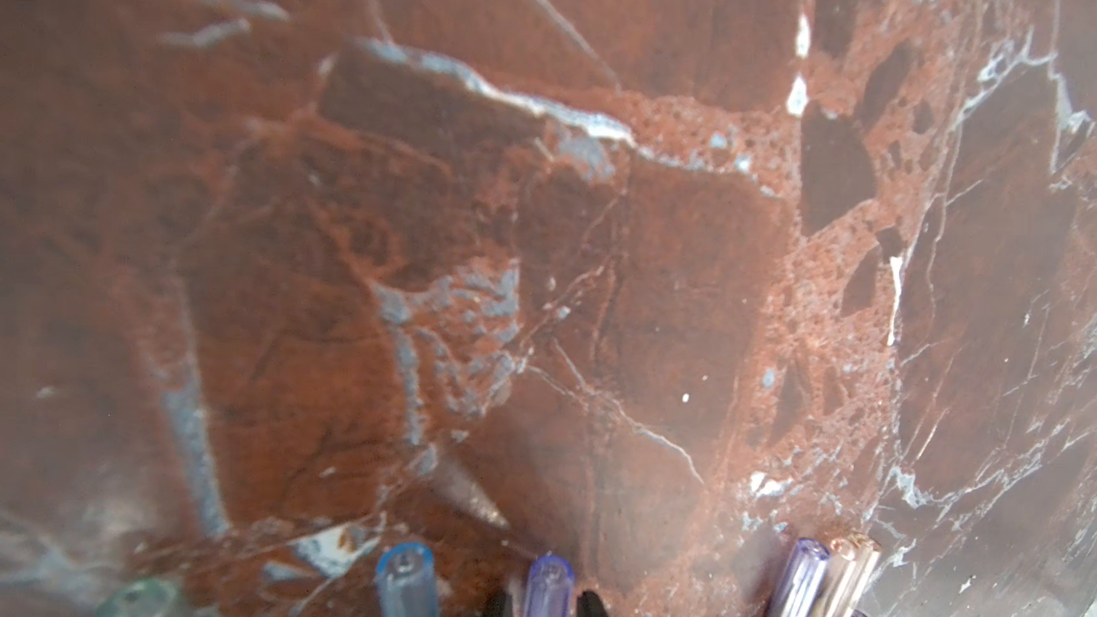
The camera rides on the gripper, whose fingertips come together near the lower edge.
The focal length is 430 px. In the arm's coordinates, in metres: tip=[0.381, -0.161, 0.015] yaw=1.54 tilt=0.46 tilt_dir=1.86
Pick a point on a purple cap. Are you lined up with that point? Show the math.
Purple cap: pixel (794, 596)
Where the gripper would land: (542, 612)
Offset right in the image ≈ 0.093 m
Offset up in the image ≈ -0.035 m, ignoring height (the point only appears above the landing spot because of the viewpoint)
Image right, in the arm's axes = (cos(yaw), sin(yaw)) = (cos(1.54), sin(1.54)) = (0.031, 1.000)
Image up, in the arm's axes = (-sin(yaw), cos(yaw)) = (-1.000, 0.031)
Move = offset right * image right + offset up * image up = 0.093 * (0.031, 1.000) + (-0.035) * (-1.000, 0.031) = (0.038, 0.092) m
Goal = tip + move = (0.381, -0.161) + (0.038, 0.092) = (0.419, -0.069) m
Distance to move = sqrt(0.038^2 + 0.092^2) = 0.100 m
Lined up (within 0.02 m)? 0.100 >= 0.02, so no
